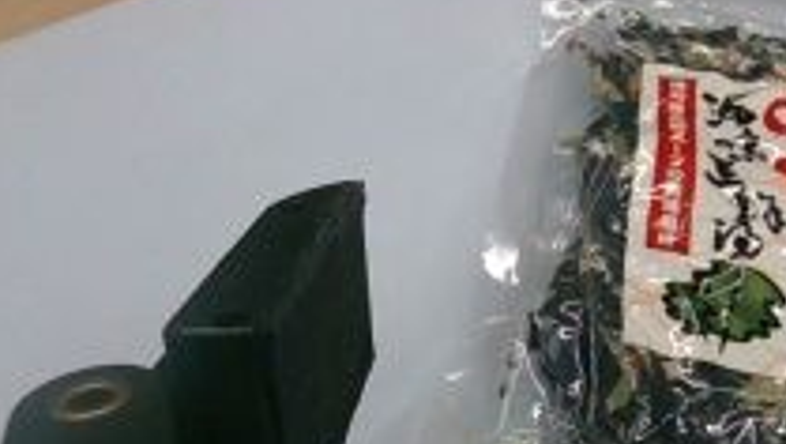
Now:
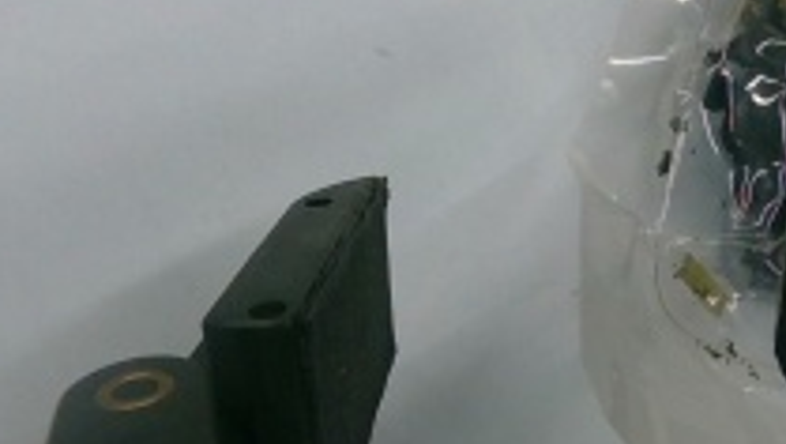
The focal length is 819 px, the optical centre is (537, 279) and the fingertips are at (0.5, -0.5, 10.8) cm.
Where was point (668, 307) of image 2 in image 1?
out of view
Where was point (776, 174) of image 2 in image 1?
[577, 388]
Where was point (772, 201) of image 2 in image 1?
[577, 403]
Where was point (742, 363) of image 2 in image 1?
out of view
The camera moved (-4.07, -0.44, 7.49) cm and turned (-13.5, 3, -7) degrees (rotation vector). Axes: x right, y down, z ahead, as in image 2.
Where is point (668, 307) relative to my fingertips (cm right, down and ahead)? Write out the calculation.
Match in image 1: out of view, so can't triangulate
Estimated depth ≈ 12.3 cm
Right of the camera = (x - centre x) × depth / focal length = (668 - 537) × 12.3 / 819 = 2.0 cm
Down from the camera = (y - centre y) × depth / focal length = (307 - 279) × 12.3 / 819 = 0.4 cm
Offset = (right, down, depth) - fingertips = (2.0, 0.4, 12.3) - (0.5, -0.5, 10.8) = (1.5, 0.9, 1.5) cm
Between the fingers? maybe
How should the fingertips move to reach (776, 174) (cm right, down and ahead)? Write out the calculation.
Match in image 1: (577, 388)
Lens distortion: small
Corrected for the turn = (577, 388) rotated by (13.5, -3, 7) degrees = (532, 196)
Disparity in x = 532 - 776 = -244 px
Pixels from centre = 532 - 537 = -5 px
Depth = (focal length × move right - pixels from centre × move ahead) / disparity = (819 × (-4.07) - (-5) × 7.49) / (-244) = (-3333.33 - (-37.45)) / (-244) = -3295.88 / (-244) = 13.5 cm
Right of the camera = (x - centre x) × depth / focal length = (776 - 537) × 13.5 / 819 = 3.9 cm
Down from the camera = (y - centre y) × depth / focal length = (174 - 279) × 13.5 / 819 = -1.7 cm
Offset = (right, down, depth) - fingertips = (3.9, -1.7, 13.5) - (0.5, -0.5, 10.8) = (3.4, -1.2, 2.7) cm
Between the fingers? no
